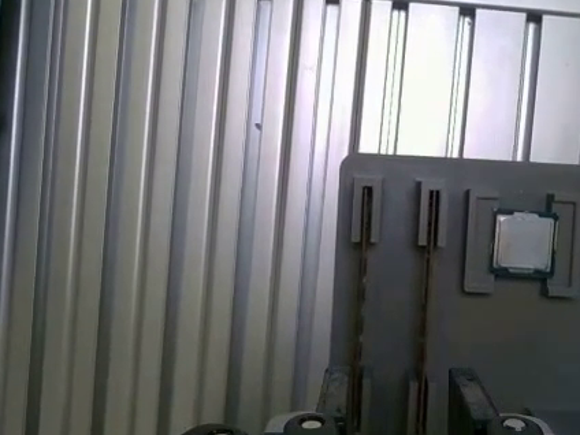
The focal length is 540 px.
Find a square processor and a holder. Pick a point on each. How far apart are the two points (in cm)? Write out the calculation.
Square processor: pixel (523, 244), depth ≈ 29.8 cm
Holder: pixel (512, 334), depth ≈ 31.0 cm
Offset across the image ≈ 5.3 cm
Depth offset = 31.0 - 29.8 = 1.2 cm
Total distance = √(offset across the image² + depth offset²) = √(5.3² + 1.2²) = 5.4 cm
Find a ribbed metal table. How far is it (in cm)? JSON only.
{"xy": [170, 226], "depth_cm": 31.7}
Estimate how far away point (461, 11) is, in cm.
31.5
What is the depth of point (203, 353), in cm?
32.0
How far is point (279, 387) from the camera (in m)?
0.319
